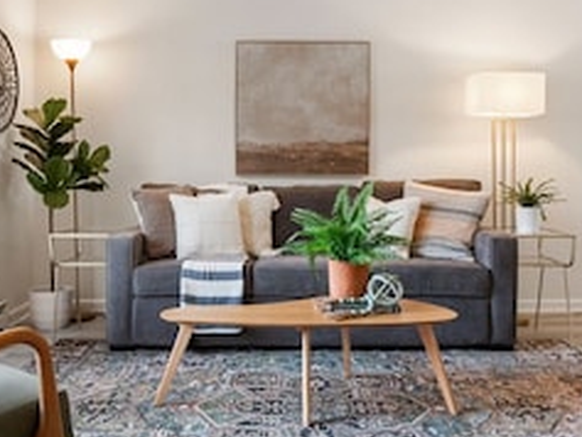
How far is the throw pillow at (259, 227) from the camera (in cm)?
422.7
